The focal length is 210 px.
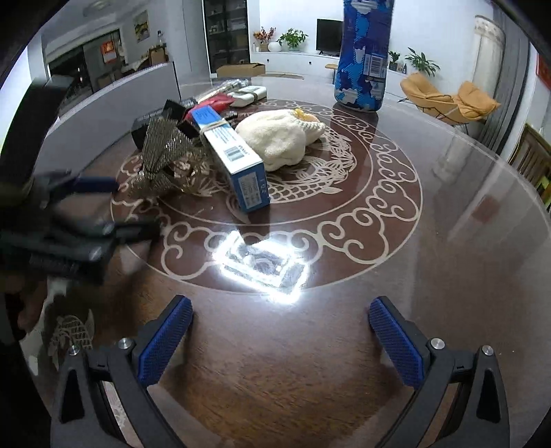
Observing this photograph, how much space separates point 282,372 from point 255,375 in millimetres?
14

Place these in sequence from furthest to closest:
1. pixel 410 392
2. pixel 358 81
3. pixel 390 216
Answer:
1. pixel 358 81
2. pixel 390 216
3. pixel 410 392

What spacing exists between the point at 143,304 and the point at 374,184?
0.206 metres

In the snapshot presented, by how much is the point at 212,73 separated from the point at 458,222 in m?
3.889

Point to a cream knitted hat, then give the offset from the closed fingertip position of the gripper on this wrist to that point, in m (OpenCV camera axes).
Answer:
(276, 138), offset (-0.004, -0.116, 0.030)

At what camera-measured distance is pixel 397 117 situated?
29.2cm

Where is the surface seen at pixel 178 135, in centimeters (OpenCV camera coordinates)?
(-7.3, -7.3, 12.8)

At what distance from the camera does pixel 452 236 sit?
140 millimetres

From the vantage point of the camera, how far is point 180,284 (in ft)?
0.397

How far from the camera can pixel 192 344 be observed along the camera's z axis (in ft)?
0.326

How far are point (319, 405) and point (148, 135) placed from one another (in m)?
0.197

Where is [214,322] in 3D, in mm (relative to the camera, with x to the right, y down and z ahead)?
(-36, 48, 108)

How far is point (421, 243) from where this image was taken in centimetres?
13.7

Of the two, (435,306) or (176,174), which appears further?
(176,174)

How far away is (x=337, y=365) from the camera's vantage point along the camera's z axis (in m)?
0.093

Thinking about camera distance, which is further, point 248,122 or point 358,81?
point 358,81

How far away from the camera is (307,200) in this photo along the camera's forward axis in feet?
0.531

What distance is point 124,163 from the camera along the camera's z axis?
0.704 ft

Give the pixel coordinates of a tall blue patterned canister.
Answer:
(365, 55)
